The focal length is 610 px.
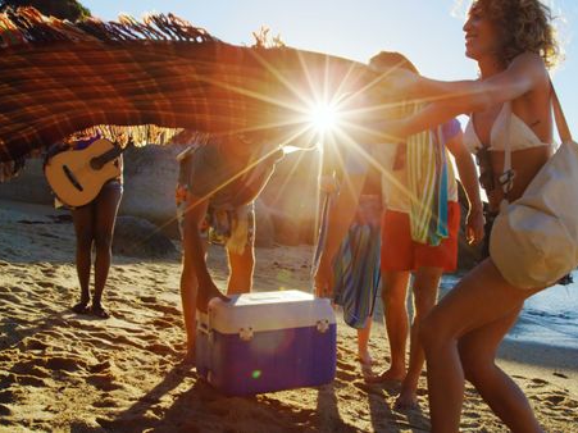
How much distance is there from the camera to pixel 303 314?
319 cm

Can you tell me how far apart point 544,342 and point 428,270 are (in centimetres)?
489

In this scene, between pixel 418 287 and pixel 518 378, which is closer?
pixel 418 287

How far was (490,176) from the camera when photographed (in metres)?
2.28

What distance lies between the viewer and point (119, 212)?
13638 millimetres

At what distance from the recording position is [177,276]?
7891mm

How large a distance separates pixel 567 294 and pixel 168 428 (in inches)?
601

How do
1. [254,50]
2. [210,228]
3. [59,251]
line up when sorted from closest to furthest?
[254,50] < [210,228] < [59,251]

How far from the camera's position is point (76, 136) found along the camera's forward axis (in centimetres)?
247

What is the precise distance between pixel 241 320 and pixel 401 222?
3.86 feet

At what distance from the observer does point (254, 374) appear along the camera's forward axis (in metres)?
3.08

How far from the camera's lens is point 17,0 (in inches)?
1147

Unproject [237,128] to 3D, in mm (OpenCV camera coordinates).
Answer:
(-205, -351, 2464)

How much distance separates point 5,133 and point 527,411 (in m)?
2.18

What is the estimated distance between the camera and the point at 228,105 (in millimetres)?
2318

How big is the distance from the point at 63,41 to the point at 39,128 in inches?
23.1

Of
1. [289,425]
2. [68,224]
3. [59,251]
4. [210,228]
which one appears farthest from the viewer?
[68,224]

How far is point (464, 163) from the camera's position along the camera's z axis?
3.66 meters

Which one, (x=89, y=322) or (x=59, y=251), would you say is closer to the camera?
(x=89, y=322)

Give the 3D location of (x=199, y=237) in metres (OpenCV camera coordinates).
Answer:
(-0.52, 0.12, 3.58)

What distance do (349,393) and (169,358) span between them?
116cm

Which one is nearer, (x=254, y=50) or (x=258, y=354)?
(x=254, y=50)

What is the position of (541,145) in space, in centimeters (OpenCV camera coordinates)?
(89, -25, 215)
